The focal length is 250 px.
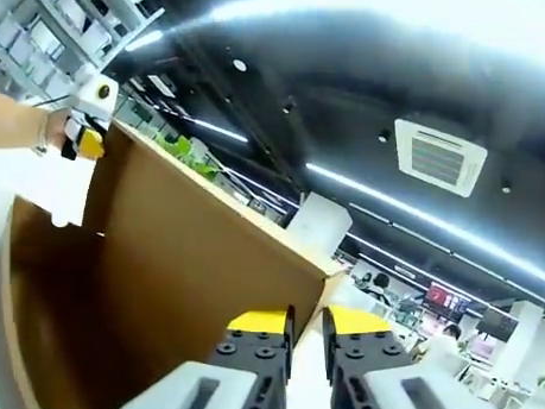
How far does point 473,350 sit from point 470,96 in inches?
119.13

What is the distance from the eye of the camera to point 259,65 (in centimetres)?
288.6

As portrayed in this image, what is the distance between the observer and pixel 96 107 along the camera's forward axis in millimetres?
289

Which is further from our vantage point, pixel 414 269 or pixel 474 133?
pixel 414 269

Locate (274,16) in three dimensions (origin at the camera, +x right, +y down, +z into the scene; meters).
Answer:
(-0.031, -1.883, 1.981)

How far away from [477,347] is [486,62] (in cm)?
326.7

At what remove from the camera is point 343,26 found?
168.2 centimetres

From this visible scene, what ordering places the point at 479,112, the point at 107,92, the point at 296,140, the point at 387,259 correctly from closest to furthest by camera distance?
the point at 107,92 → the point at 479,112 → the point at 296,140 → the point at 387,259

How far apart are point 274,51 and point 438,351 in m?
3.630

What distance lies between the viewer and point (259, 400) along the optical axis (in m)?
0.051

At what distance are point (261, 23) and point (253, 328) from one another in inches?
113.07

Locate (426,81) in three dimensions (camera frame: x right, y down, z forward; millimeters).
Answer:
(1290, -1046, 1626)

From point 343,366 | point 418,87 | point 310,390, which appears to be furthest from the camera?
point 418,87

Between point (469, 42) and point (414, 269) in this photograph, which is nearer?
point (469, 42)

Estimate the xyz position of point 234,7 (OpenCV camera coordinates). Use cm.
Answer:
(-49.5, -216.2, 211.0)

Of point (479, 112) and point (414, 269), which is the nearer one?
point (479, 112)

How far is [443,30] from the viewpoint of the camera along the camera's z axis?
1.125 m

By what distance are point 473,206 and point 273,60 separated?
3097mm

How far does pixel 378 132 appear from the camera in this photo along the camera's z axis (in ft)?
8.630

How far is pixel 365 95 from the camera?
2272 mm

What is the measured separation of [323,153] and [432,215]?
2015 mm

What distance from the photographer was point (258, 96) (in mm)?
3543

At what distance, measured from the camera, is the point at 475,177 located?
183.6 cm
